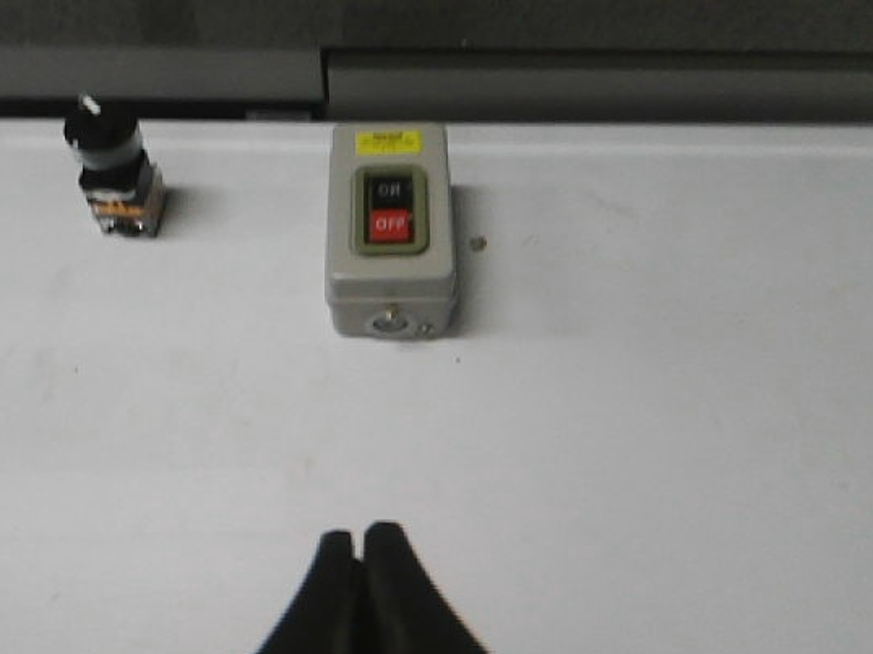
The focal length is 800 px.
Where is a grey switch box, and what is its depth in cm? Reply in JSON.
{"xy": [390, 268], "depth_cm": 35.1}
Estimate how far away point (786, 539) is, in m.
0.34
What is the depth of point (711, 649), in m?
0.31
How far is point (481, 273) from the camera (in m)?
0.41
